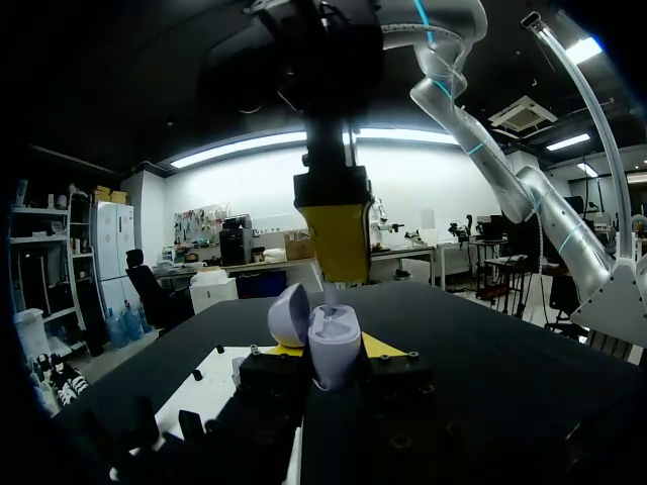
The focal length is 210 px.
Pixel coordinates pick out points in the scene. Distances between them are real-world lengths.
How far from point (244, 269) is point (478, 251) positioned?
3114 millimetres

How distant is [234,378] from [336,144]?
0.826 feet

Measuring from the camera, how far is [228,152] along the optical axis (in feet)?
8.709

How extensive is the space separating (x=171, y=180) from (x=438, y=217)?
4792mm

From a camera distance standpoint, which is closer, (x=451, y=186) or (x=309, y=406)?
(x=309, y=406)

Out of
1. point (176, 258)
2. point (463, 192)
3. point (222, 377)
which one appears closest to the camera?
point (222, 377)

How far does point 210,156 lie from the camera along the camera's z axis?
2.605m

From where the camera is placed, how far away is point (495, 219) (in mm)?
3070

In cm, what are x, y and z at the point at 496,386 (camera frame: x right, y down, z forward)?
(16.5, 13.7, 14.3)

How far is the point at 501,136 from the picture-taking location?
8.480 feet

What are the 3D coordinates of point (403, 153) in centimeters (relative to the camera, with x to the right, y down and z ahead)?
(107.9, -167.6, 312.5)

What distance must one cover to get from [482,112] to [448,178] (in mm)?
1451

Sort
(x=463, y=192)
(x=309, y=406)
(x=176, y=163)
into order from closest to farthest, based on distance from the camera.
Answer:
1. (x=309, y=406)
2. (x=176, y=163)
3. (x=463, y=192)

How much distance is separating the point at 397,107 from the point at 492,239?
7.654 ft

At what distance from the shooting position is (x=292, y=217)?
3.014m

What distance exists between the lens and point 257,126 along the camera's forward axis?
259.4 cm

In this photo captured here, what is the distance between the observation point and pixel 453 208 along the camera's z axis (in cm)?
315.6

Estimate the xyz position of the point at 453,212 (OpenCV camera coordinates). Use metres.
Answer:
(1.920, -0.700, 3.155)

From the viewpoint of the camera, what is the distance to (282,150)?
119.12 inches

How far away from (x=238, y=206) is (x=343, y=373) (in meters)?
3.362

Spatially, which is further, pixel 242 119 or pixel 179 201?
pixel 179 201

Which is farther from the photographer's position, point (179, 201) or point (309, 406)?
point (179, 201)

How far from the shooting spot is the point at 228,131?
8.363 feet
